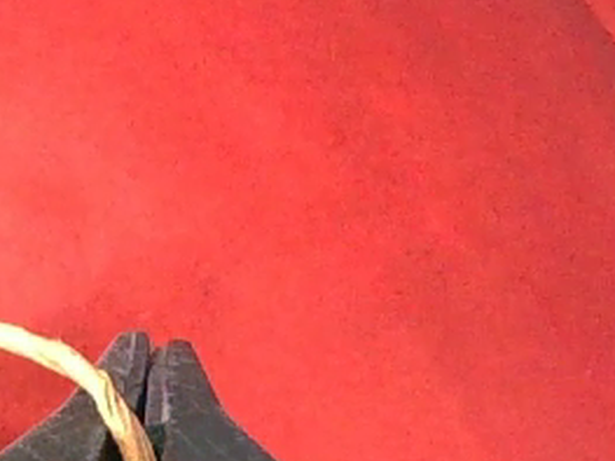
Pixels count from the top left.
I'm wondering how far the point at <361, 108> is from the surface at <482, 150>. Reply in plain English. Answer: I get 3.1 cm.
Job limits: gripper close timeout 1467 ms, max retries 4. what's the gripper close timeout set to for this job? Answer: The gripper close timeout is 1467 ms.
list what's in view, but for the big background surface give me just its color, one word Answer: Red
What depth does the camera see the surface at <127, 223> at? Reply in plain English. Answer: Looks like 19.5 cm.
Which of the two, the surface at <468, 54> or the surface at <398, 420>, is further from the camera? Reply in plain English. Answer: the surface at <468, 54>
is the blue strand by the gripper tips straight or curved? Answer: It's tan, not blue, and it's curved.
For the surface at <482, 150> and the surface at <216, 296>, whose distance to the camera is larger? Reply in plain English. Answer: Looks like the surface at <482, 150>.
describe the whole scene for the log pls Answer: A red, slightly speckled surface fills almost the entire frame. Dark gray gripper jaws come in at the bottom left, with a tan, cord-like strand curving across them.
